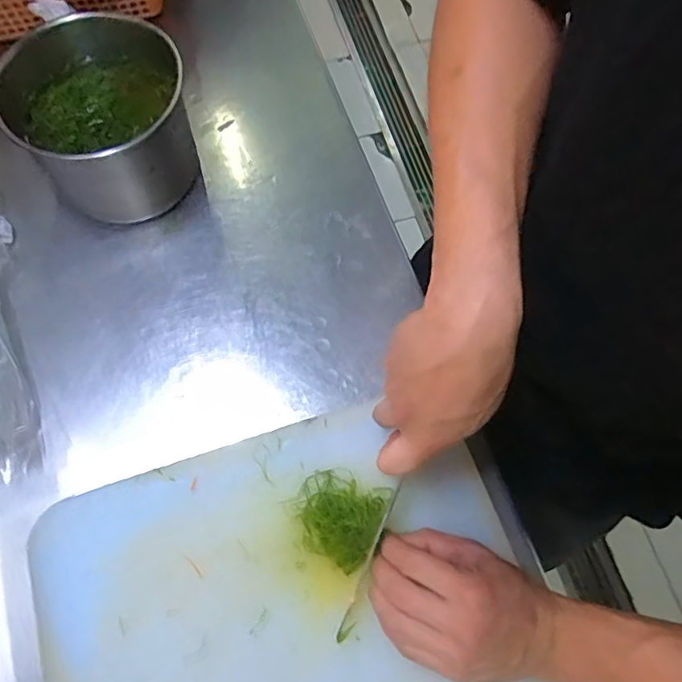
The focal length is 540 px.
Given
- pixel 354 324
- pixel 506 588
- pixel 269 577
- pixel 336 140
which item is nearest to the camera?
pixel 506 588

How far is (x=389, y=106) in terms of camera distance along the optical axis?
169.2 cm

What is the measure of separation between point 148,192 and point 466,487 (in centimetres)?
38.3

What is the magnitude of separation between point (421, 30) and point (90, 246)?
156.4cm

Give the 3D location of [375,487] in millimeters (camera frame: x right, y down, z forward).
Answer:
(26, 114, 407)

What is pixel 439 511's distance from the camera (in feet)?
1.330

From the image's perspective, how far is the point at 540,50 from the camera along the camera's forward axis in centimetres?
32.2

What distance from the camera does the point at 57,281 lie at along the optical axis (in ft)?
1.680

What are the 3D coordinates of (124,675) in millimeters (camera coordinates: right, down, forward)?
(-153, 235, 359)

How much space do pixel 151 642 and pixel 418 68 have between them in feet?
5.804

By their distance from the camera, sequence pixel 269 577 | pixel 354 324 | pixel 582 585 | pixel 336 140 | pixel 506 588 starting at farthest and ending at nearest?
pixel 582 585 → pixel 336 140 → pixel 354 324 → pixel 269 577 → pixel 506 588

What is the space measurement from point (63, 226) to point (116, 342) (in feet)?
0.455

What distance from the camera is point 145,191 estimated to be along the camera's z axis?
503 mm

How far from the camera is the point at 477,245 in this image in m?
0.314

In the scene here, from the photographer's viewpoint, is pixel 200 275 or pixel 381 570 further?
pixel 200 275

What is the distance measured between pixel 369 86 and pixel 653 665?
167.9 centimetres

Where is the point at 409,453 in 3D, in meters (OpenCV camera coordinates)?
(0.046, 0.076, 0.355)

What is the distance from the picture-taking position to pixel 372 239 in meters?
0.535

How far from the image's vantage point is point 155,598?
37.6 centimetres

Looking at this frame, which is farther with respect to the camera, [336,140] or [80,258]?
[336,140]

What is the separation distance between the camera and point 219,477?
412 millimetres

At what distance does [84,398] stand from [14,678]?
0.217m
